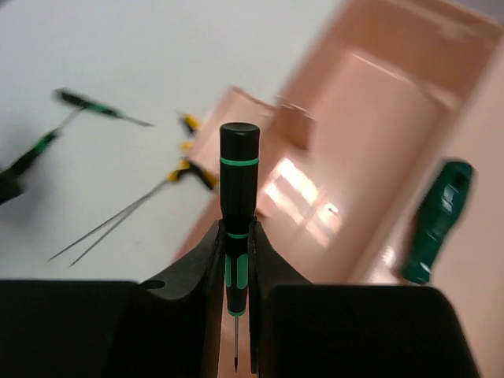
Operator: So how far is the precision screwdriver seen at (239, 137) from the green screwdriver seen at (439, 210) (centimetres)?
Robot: 17.6 cm.
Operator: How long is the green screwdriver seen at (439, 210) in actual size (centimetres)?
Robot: 9.5 cm.
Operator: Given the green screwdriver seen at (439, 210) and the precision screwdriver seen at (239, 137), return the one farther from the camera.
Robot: The green screwdriver.
